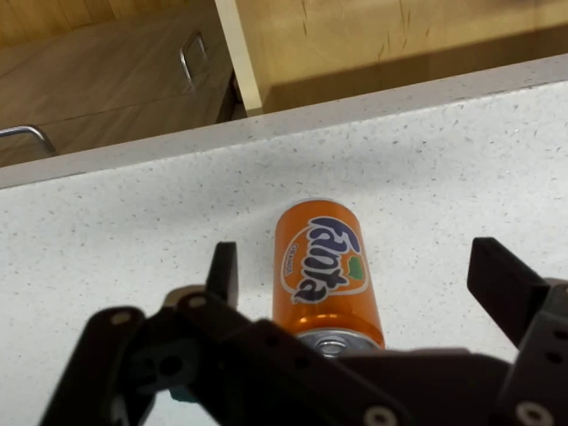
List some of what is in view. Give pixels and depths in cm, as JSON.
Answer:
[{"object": "can", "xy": [319, 261], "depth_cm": 22.9}]

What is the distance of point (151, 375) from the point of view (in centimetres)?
10.4

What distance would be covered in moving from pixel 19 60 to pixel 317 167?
800 millimetres

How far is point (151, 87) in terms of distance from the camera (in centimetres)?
48.7

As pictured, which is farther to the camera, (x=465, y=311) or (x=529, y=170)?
(x=465, y=311)

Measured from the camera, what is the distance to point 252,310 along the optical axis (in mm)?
345

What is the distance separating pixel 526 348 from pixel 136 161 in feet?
0.78

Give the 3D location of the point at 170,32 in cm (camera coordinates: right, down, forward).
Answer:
(-18.7, -29.6, 70.2)

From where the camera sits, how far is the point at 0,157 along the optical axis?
16.08 inches

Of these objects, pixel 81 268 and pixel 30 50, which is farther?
pixel 30 50

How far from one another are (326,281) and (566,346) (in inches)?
5.28

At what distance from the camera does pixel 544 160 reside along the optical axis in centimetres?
26.0

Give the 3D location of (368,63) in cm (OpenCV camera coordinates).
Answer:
(7.4, -13.1, 38.0)

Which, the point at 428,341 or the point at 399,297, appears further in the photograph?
the point at 428,341

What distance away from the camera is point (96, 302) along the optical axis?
342 mm

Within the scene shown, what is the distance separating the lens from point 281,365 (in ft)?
0.27

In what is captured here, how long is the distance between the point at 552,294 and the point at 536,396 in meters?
0.05

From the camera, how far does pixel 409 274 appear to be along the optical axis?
31.8 cm
